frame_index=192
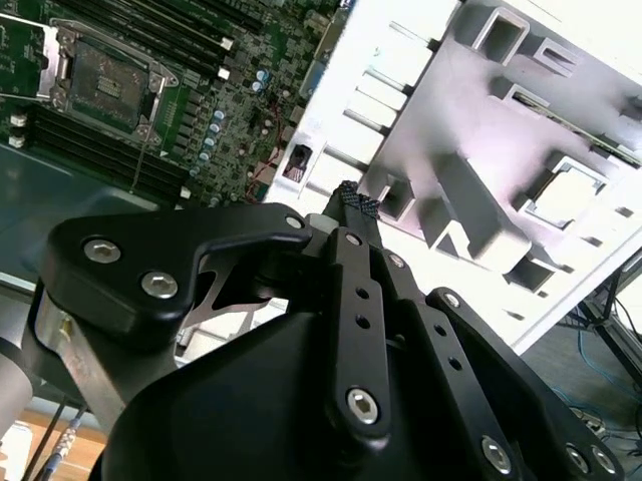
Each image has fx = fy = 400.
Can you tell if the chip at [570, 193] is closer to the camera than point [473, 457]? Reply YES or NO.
NO.
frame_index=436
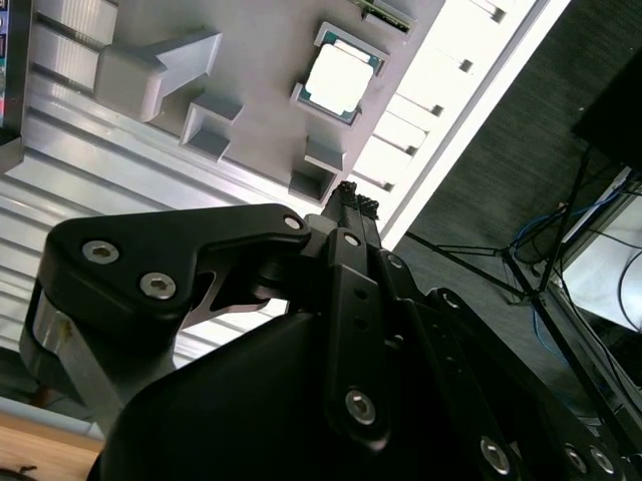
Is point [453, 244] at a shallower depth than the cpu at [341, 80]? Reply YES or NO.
NO.
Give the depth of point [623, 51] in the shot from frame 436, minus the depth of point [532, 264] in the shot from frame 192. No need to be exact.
64 cm.
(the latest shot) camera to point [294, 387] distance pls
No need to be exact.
7 cm.
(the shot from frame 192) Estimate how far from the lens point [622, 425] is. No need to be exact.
189 cm.
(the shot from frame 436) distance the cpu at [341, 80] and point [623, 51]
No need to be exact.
116 cm.
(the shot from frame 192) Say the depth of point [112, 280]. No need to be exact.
7 cm.
